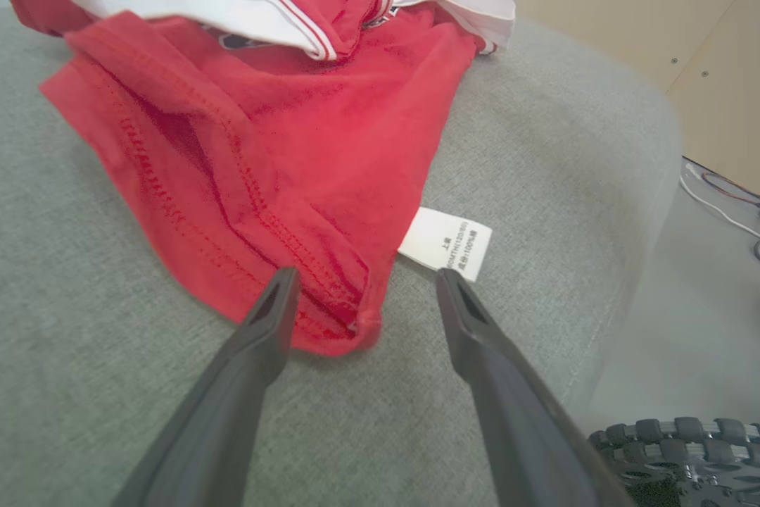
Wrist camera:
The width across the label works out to three centimetres.
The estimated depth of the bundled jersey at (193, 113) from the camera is eleven centimetres.
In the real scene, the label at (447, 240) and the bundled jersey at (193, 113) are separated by ten centimetres, point to point.
